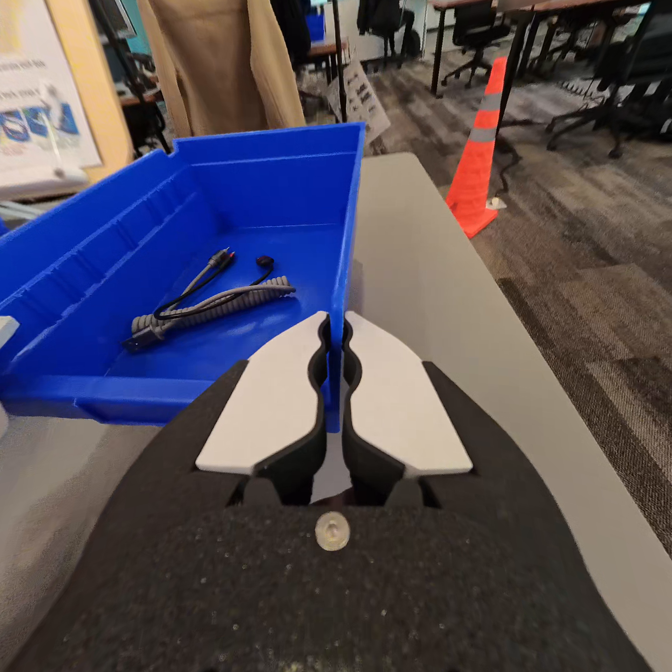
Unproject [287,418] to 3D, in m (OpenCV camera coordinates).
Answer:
(-0.013, 0.022, 0.074)

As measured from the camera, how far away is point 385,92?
3.745m

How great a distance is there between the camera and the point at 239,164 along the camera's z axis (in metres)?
0.309

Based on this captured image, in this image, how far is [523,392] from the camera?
23.6cm

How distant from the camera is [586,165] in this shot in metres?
1.922

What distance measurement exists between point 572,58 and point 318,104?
328.9 centimetres

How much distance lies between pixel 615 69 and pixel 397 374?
2.994m

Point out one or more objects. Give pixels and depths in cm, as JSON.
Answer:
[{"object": "orange traffic cone", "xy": [480, 145], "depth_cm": 135.4}]

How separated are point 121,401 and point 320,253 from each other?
0.730ft

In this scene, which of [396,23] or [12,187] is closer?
[12,187]

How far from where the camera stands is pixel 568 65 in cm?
342.8

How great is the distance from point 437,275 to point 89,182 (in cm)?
44.0

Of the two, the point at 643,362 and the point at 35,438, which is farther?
the point at 643,362

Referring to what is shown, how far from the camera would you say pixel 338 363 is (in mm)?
126

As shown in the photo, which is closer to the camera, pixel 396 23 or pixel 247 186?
pixel 247 186

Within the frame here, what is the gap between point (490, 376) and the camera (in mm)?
249

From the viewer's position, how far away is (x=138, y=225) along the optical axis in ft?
0.828

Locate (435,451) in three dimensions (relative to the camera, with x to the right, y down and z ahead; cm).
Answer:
(2.4, 2.7, 6.7)
